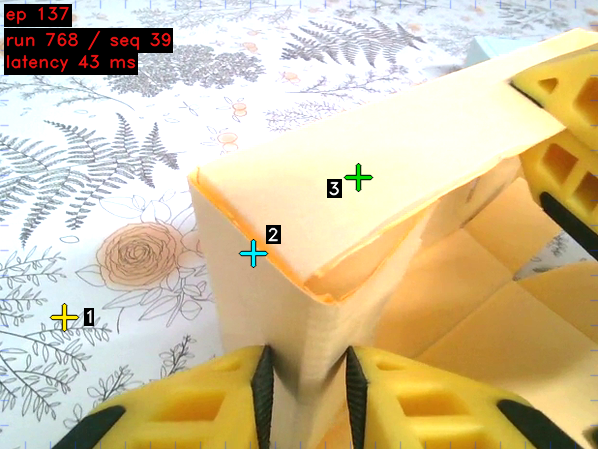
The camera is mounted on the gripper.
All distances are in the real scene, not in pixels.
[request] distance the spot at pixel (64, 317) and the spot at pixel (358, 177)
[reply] 5.8 inches
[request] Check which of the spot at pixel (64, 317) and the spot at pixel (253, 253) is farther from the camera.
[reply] the spot at pixel (64, 317)
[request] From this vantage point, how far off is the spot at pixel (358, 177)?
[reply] 3.2 inches
